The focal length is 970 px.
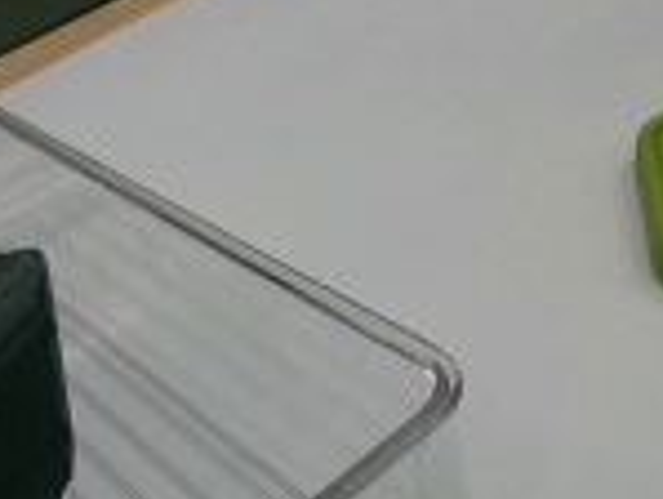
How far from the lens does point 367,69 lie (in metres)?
0.396

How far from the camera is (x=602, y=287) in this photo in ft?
0.824

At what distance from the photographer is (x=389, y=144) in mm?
340

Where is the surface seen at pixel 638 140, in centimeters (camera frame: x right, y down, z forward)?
(9.1, -3.2, 28.2)

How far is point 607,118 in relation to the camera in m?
0.321

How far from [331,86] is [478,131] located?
77mm

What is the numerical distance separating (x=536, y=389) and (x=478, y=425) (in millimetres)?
17

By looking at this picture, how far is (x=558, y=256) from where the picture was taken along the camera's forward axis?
266mm

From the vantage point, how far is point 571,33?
1.239 ft

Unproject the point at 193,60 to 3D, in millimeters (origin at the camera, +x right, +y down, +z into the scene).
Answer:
(-59, -82, 442)

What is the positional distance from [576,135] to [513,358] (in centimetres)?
10.8

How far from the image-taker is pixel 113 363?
0.903ft

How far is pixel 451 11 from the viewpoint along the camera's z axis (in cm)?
42.3

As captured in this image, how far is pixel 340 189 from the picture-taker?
323 mm

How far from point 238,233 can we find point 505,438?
130 mm

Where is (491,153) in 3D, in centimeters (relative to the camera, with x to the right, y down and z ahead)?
(5.4, -3.1, 32.0)

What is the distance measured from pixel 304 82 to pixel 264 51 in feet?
0.143

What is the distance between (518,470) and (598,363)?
38mm
